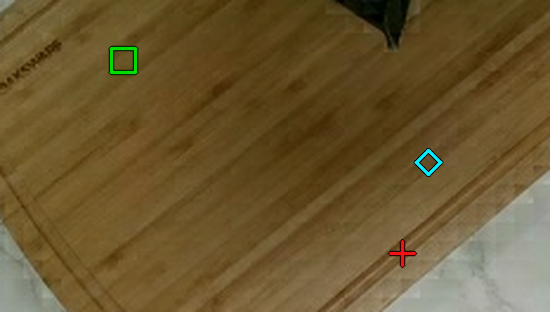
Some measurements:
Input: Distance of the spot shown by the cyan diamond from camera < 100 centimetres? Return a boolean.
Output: true
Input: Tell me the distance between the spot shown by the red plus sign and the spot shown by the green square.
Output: Just about 21.0 centimetres.
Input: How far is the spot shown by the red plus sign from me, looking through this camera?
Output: Roughly 42.7 centimetres from the viewpoint.
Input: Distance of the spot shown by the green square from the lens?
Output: Estimated at 47.1 centimetres.
